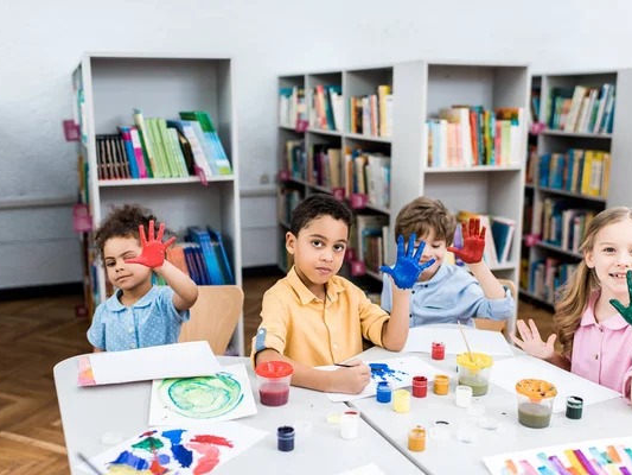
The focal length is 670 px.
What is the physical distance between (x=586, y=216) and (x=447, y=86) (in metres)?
1.38

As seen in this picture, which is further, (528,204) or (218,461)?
(528,204)

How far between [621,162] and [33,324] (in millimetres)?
3863

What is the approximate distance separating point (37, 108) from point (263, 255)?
6.87 feet

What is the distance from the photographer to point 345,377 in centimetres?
160

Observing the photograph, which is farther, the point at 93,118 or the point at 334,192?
the point at 334,192

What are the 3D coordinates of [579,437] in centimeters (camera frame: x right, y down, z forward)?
(54, 41, 138)

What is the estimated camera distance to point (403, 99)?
358 cm

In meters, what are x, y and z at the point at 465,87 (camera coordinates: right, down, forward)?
(0.87, -0.87, 3.91)

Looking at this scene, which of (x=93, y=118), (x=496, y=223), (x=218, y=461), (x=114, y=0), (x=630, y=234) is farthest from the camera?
(x=114, y=0)

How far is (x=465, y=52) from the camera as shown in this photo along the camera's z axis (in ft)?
19.4

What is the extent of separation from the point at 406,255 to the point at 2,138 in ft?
13.0

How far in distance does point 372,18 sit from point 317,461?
4908 mm

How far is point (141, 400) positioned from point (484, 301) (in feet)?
4.13

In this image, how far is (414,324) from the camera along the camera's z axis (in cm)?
250

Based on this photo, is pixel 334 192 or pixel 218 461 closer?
pixel 218 461

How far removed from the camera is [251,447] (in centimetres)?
134

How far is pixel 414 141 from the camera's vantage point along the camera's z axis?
3513mm

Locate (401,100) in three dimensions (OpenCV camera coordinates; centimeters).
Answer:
(46, -73, 360)

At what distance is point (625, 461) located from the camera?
129 centimetres

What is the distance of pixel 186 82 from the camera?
142 inches

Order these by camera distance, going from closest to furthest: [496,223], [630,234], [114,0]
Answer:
[630,234] < [496,223] < [114,0]

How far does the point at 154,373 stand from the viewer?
166cm
